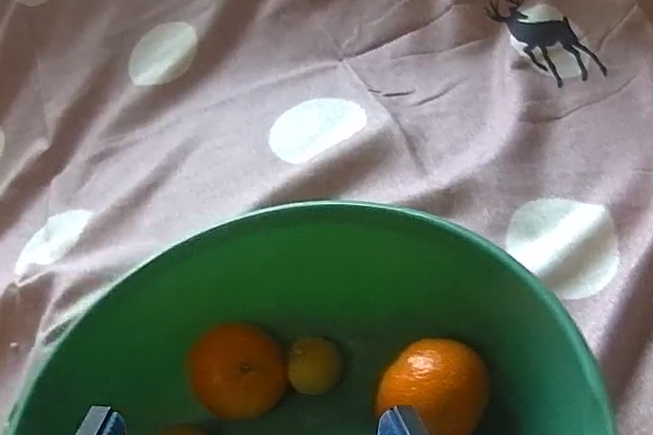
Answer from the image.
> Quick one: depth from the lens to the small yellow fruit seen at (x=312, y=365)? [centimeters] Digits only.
23.6
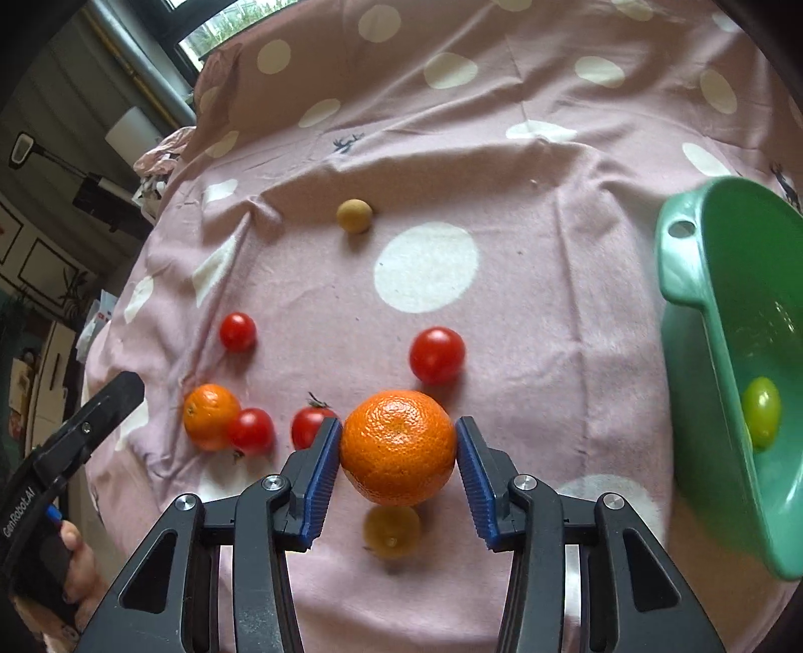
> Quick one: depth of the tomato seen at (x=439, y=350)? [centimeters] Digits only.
14.3
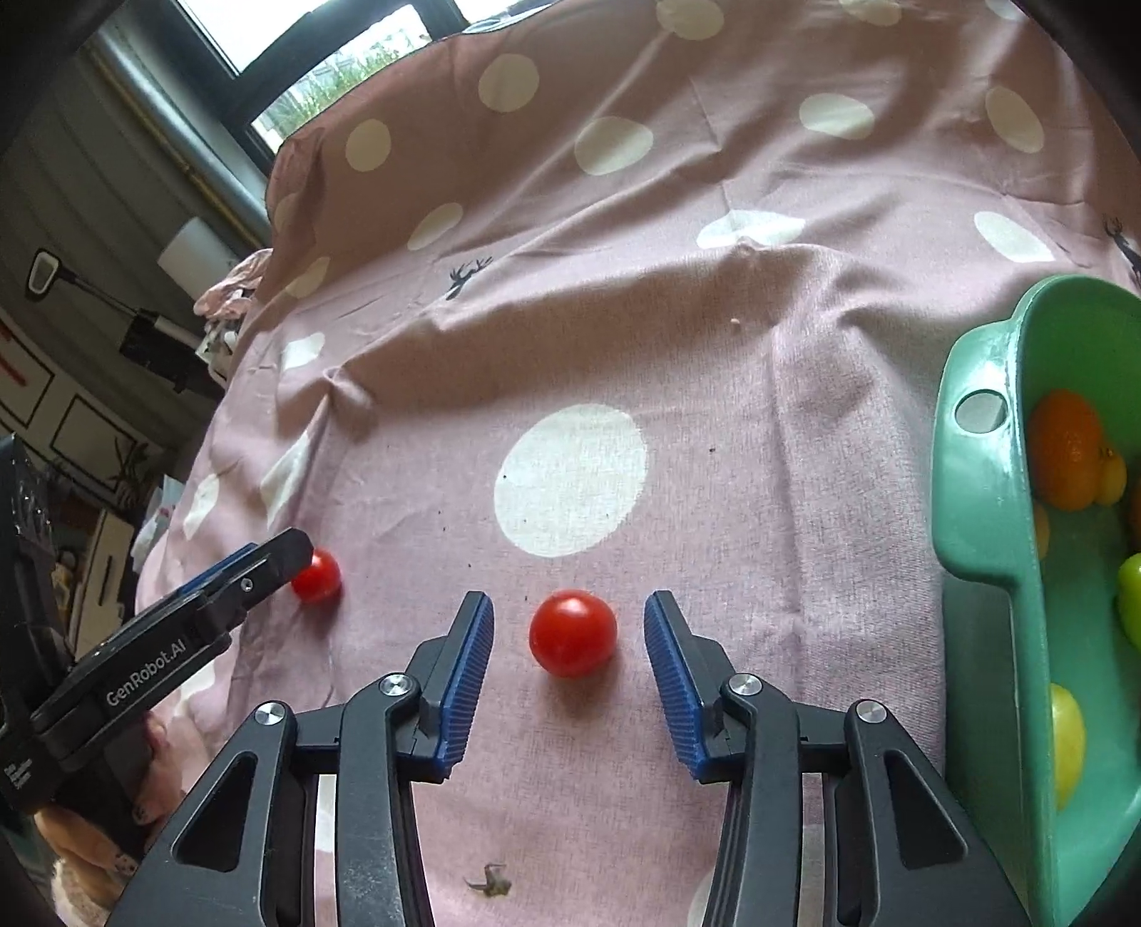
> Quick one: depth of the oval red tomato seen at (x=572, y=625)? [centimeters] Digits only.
12.7
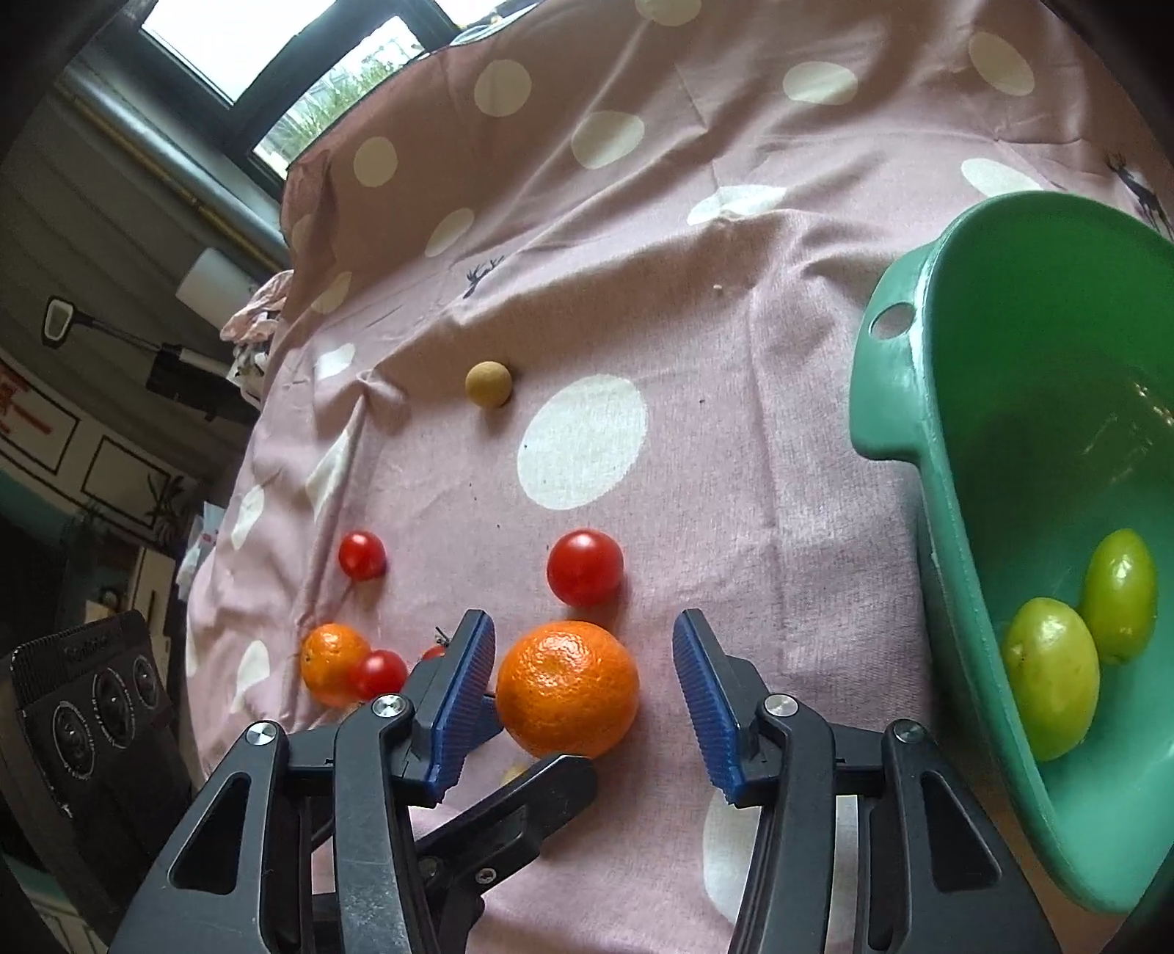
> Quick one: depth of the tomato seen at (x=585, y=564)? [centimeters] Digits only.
15.5
